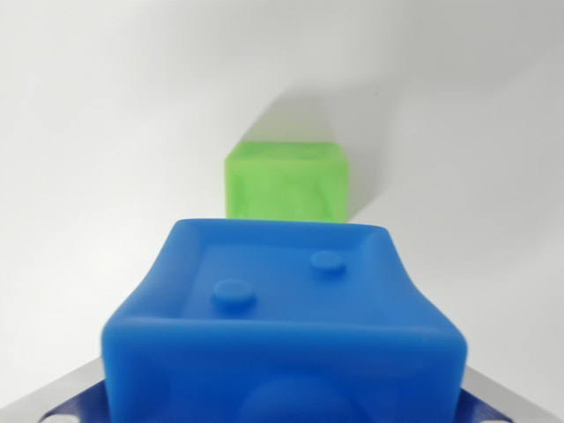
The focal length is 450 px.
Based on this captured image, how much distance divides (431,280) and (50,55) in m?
0.24

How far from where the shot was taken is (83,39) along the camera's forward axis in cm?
22.4

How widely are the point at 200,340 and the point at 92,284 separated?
0.22 m

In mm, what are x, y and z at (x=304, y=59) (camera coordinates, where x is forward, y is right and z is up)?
(227, 8, 78)

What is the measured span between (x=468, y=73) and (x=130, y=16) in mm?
171

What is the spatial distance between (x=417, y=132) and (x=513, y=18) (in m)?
0.07

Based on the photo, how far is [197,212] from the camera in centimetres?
24.9

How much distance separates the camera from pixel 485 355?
0.28m

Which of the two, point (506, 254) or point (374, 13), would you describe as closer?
point (374, 13)

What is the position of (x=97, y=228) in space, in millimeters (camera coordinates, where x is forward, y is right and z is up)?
(253, -108, -9)

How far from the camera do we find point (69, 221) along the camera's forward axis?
9.90 inches

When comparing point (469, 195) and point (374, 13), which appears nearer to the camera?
point (374, 13)

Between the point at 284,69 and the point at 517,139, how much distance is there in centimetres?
12.9

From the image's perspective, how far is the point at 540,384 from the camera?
0.28 m

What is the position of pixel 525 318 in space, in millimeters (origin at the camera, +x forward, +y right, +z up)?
(268, 141, -63)

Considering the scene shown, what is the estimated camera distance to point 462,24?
0.22m

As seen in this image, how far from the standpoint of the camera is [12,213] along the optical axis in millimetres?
250

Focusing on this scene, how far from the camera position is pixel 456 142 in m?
0.24

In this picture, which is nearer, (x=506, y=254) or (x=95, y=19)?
(x=95, y=19)

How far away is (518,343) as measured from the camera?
27.3 centimetres

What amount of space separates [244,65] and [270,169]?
0.07 m
